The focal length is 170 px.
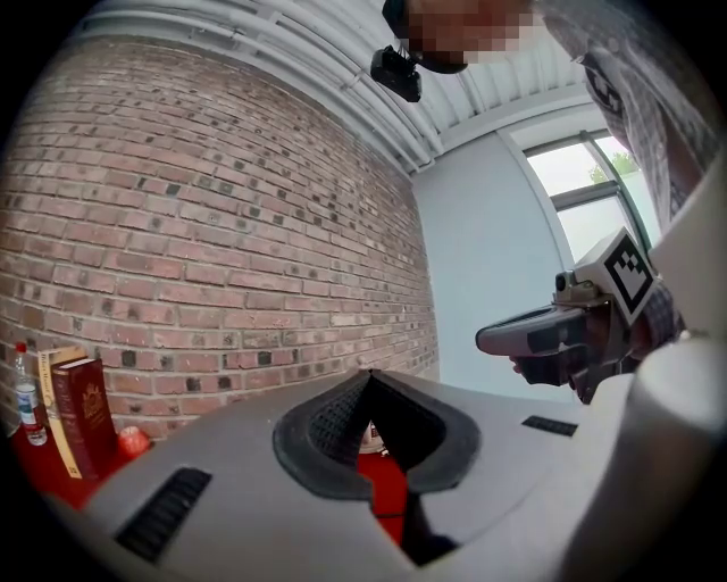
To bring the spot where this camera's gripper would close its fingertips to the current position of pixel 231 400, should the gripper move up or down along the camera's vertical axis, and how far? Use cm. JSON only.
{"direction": "down", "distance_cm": 25.0}

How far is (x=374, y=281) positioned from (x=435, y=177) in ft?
4.667

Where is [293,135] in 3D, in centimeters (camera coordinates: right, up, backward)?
(-35.1, 74.0, -63.4)

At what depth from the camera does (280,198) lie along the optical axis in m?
0.561

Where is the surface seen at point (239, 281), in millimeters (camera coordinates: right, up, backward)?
(-365, 20, -428)

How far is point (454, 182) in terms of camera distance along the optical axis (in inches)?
54.10

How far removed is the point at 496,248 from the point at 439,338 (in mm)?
872

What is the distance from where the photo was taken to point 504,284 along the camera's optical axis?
1076mm

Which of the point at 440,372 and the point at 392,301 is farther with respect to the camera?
the point at 440,372

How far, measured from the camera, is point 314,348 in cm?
56.8

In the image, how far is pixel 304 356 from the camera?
0.539 metres

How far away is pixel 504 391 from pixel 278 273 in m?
1.616

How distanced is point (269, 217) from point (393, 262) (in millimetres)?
733

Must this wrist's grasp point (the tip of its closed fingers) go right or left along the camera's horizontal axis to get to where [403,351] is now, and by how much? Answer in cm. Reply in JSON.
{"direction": "right", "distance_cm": 21.3}

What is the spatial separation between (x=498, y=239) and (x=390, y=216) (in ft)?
2.852

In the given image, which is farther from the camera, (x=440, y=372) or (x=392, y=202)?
(x=440, y=372)

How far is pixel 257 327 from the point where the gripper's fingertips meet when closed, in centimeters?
47.0

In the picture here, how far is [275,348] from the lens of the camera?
1.550ft

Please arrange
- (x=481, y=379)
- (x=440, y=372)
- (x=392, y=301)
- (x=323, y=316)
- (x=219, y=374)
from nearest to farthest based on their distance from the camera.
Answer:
(x=219, y=374) < (x=323, y=316) < (x=392, y=301) < (x=481, y=379) < (x=440, y=372)

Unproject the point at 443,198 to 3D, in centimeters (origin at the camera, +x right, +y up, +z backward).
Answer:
(73.6, 85.8, -144.9)

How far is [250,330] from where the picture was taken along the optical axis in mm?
429

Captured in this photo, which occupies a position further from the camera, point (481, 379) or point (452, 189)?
point (452, 189)

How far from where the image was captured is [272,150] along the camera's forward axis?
0.547 meters

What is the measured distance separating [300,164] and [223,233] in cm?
48.1

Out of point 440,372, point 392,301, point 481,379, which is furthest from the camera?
point 440,372

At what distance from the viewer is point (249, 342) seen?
0.420m

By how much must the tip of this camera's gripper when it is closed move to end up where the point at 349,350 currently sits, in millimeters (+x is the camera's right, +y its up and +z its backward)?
(-77, -203, -571)
